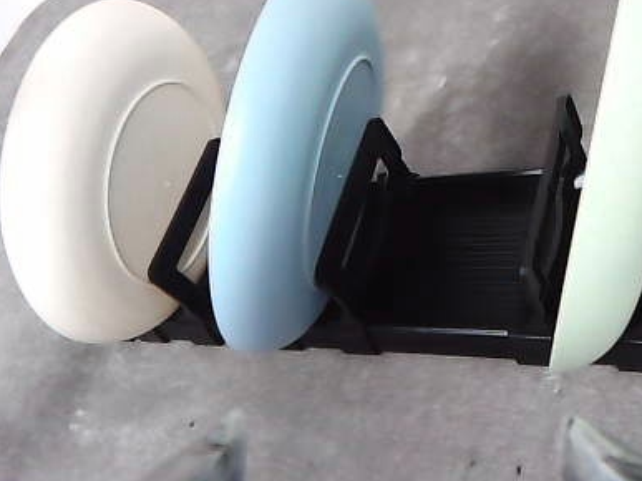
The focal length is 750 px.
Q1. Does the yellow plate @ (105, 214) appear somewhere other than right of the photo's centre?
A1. Yes

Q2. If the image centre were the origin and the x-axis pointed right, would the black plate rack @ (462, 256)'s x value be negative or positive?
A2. Positive

